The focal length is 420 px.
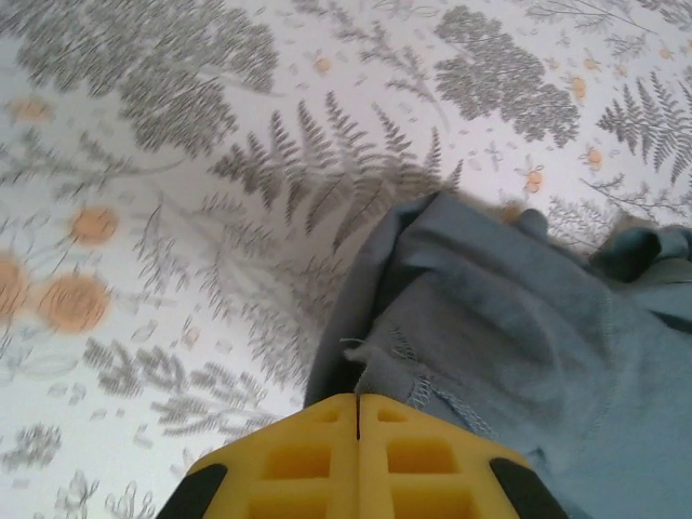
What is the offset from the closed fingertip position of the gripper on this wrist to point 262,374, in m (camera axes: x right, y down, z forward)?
(-0.048, 0.025, 0.126)

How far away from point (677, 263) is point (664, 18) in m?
0.241

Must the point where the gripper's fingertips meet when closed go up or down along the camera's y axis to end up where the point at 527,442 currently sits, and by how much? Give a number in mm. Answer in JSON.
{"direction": "down", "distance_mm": 41}

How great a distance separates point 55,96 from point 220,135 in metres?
0.083

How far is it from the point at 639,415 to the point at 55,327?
0.292 m

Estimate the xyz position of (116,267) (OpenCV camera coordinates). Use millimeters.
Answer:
(-117, 4, 209)

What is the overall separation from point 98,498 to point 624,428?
256 mm

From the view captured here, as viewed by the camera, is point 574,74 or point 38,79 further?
point 574,74

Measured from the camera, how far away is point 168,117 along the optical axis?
0.755 ft

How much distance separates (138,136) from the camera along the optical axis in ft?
0.734

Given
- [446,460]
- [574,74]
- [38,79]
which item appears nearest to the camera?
[446,460]

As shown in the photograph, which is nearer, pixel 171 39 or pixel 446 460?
pixel 446 460

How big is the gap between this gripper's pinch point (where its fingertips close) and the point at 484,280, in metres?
0.117

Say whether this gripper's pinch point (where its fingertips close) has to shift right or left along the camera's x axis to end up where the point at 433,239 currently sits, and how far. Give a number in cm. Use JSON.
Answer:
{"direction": "right", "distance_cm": 3.9}

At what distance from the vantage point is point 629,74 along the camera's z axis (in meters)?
0.343

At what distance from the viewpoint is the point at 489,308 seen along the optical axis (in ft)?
0.615

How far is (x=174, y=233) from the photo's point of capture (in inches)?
8.66

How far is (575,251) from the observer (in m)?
0.294

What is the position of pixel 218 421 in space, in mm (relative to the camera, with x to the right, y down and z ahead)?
(-65, 81, 210)

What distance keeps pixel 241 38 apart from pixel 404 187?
13.3 cm

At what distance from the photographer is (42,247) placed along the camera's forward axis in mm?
201

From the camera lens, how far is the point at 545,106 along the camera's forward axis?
12.21 inches

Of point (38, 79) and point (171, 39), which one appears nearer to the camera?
point (38, 79)

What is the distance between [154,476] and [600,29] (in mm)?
443

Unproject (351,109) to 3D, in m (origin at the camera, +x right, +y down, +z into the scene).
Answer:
(0.001, -0.094, 0.263)

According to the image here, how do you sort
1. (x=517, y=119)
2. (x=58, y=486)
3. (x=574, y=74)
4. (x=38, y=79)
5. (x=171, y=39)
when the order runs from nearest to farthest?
(x=58, y=486)
(x=38, y=79)
(x=171, y=39)
(x=517, y=119)
(x=574, y=74)

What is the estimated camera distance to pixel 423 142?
27.4 centimetres
